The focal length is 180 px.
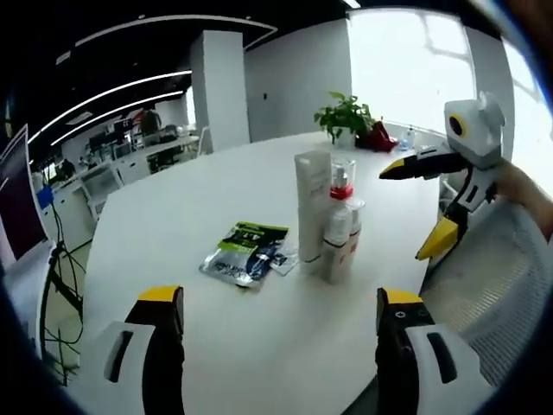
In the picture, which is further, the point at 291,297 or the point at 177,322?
the point at 291,297

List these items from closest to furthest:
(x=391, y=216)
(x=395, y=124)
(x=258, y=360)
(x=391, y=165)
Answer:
(x=258, y=360), (x=391, y=165), (x=391, y=216), (x=395, y=124)

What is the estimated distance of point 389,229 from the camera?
1.148 feet

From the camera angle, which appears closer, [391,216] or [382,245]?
[382,245]

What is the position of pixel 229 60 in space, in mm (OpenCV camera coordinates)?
(-819, -2361, 2168)

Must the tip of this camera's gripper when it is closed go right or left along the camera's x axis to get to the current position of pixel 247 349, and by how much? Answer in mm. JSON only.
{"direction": "left", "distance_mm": 37}

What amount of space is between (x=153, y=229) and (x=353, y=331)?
48.7 cm

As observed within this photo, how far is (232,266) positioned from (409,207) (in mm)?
469

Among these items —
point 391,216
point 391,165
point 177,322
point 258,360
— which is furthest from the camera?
point 391,216

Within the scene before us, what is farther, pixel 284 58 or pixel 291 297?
pixel 284 58

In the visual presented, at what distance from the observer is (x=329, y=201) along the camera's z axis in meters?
0.230

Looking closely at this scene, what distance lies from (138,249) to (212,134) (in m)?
2.653

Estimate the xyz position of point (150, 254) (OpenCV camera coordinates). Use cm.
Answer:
(-28.1, 10.2, 31.6)

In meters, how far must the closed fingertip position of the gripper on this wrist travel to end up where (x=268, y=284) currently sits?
0.153

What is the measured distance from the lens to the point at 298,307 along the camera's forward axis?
22.5 cm

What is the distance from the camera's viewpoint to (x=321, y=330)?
0.622 ft

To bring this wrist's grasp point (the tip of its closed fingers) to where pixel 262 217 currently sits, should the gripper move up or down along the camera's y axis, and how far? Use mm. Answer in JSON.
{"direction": "up", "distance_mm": 28}

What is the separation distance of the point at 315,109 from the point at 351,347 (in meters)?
2.984

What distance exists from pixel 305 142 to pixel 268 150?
0.320m

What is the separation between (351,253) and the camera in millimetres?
250

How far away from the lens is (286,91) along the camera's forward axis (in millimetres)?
2734

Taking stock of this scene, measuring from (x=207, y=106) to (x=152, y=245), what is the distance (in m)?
2.670

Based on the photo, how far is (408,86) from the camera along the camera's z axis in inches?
57.68

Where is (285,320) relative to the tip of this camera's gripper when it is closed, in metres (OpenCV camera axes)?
(0.009, 0.097, 0.084)

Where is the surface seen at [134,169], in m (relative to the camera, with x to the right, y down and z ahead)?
(-1.683, -0.445, 1.586)

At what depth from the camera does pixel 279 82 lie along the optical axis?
274.2 cm

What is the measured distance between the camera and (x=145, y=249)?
329 mm
